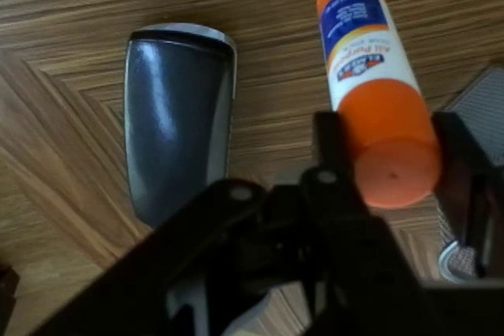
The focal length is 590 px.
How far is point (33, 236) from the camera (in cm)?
168.4
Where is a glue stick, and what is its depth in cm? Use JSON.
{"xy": [378, 103], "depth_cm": 16.0}
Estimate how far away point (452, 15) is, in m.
0.339
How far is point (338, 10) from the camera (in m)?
0.211
